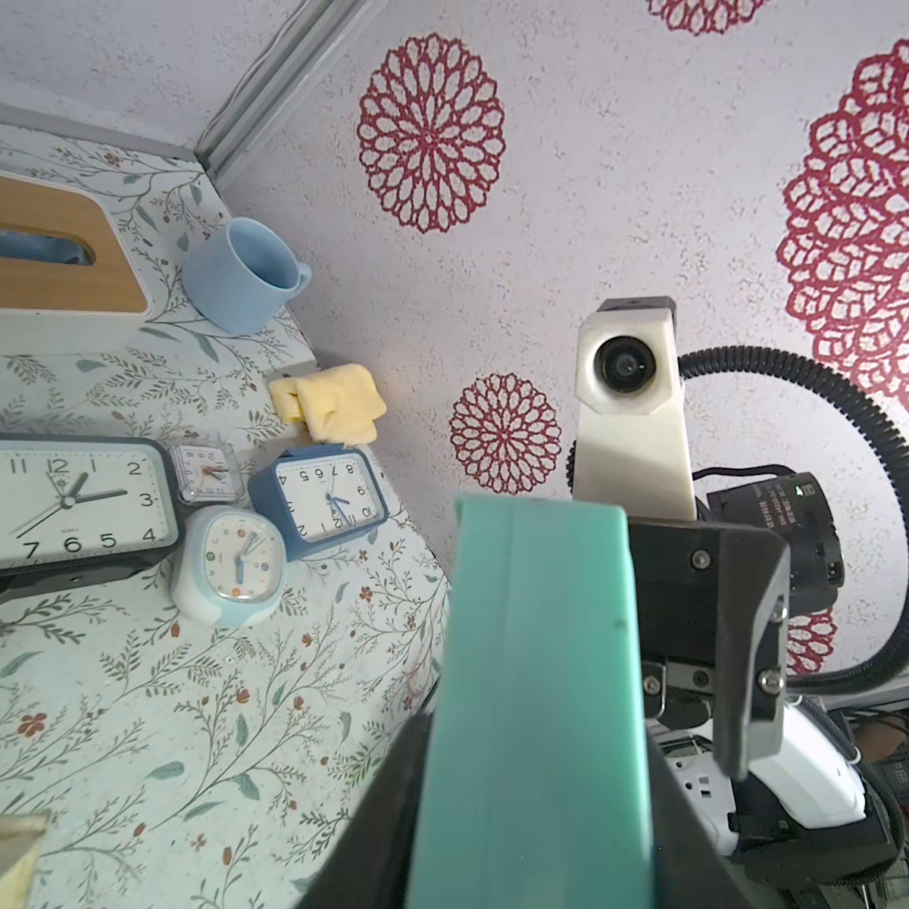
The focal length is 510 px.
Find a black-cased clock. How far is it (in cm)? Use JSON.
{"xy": [30, 516], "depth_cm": 35.4}
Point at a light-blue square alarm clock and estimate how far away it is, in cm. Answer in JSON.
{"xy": [318, 494], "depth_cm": 56.9}
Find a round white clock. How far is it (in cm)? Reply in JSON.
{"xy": [227, 585], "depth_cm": 44.2}
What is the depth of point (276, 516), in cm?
53.0
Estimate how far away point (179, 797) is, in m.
0.383
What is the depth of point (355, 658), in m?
0.559
